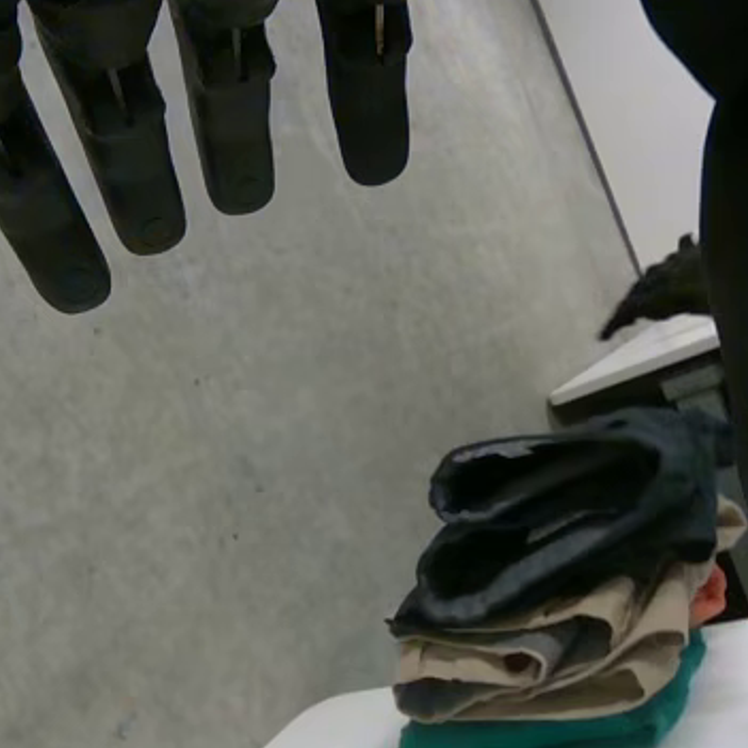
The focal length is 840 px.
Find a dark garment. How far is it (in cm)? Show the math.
Position in the image: (612, 499)
Opposite edges: (542, 435), (578, 593)
Span in the image = √((578 - 542)² + (593 - 435)²) = 162 px
Physical span ≈ 11.1 cm
Distance = focal length · physical span / span in the image = 840 · 11.1 / 162 = 57.6 cm
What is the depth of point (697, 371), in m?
1.597
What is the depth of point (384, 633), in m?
1.098
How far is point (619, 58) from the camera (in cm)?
238.7
